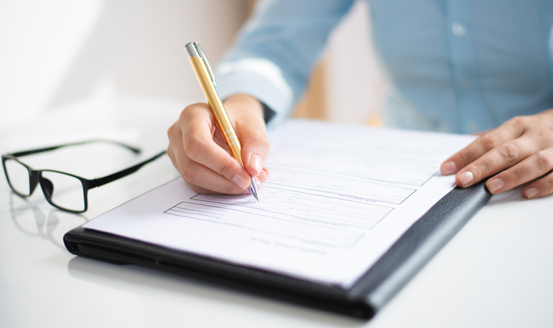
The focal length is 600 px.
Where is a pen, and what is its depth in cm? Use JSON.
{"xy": [216, 105], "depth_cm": 51.5}
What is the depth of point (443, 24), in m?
0.76
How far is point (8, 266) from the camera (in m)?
0.45
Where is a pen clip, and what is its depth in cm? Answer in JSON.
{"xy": [206, 63], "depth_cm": 52.1}
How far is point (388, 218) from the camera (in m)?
0.43
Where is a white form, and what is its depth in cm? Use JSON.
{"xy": [305, 203], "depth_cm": 46.3}
